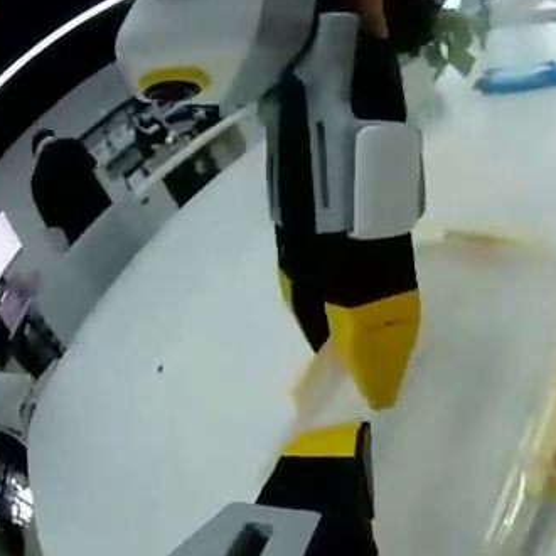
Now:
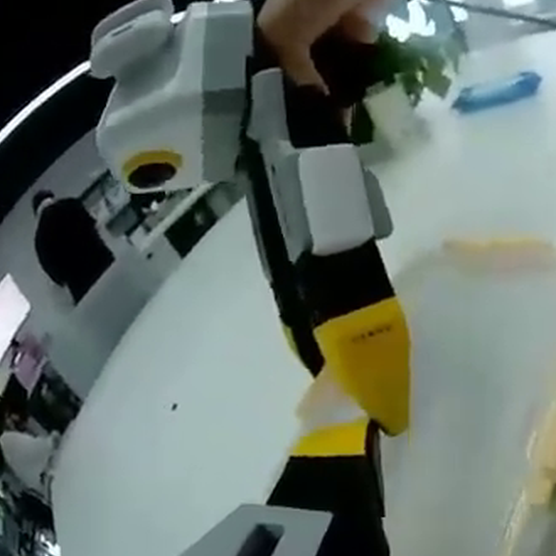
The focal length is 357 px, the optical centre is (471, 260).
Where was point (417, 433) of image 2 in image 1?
[410, 416]
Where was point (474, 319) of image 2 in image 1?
[479, 307]
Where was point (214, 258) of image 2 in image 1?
[215, 210]
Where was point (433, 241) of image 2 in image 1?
[444, 223]
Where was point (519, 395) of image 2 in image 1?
[517, 388]
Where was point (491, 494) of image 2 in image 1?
[482, 481]
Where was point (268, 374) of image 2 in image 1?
[265, 338]
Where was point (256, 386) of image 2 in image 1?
[252, 349]
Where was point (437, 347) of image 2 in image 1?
[440, 331]
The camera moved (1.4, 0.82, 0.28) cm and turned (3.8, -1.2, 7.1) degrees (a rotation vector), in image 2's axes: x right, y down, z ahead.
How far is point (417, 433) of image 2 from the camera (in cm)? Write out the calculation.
Same point in image 1: (410, 416)
Lens distortion: too large to triangulate
Depth by eye ≈ 19.3 cm
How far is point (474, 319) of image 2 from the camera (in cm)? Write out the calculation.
Same point in image 1: (479, 307)
Lens distortion: small
Without the rotation = (479, 307) rotated by (-3.8, 1.2, -7.1) degrees = (494, 329)
Parallax in x = 494 − 474 = 20 px
Pixels from centre = 494 − 471 = 23 px
Depth = (focal length × move right − pixels from centre × move ahead) ÷ parallax = (357 × 1.4 − 23 × 0.28) ÷ 20 = (499.8 − 6.44) ÷ 20 = 493.36 ÷ 20 = 24.7 cm
